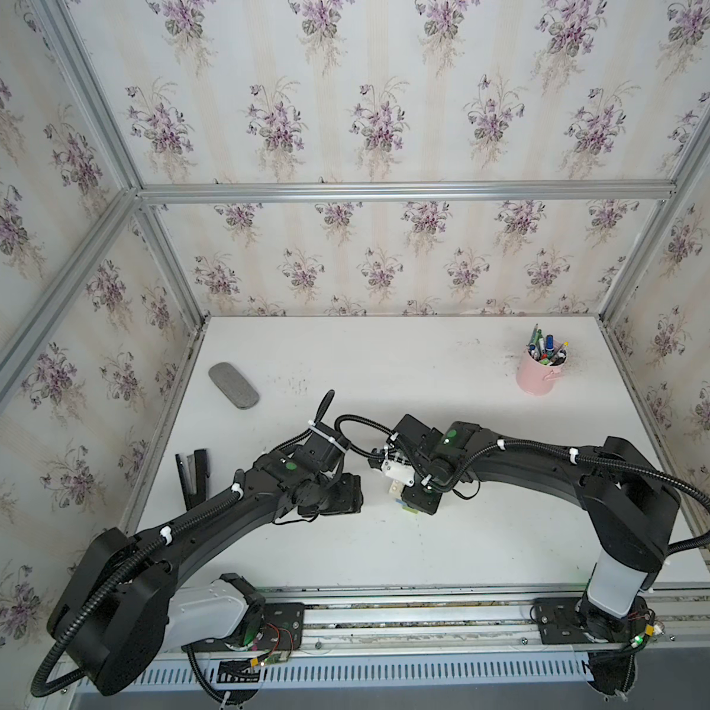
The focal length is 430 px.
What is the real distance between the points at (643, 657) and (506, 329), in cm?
76.3
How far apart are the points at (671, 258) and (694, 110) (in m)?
0.309
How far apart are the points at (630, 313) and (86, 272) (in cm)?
126.3
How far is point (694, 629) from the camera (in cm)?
75.3
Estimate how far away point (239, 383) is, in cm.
104.1
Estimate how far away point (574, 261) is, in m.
1.141
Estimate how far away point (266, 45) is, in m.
0.780
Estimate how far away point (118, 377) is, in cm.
91.3
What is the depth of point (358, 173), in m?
0.962
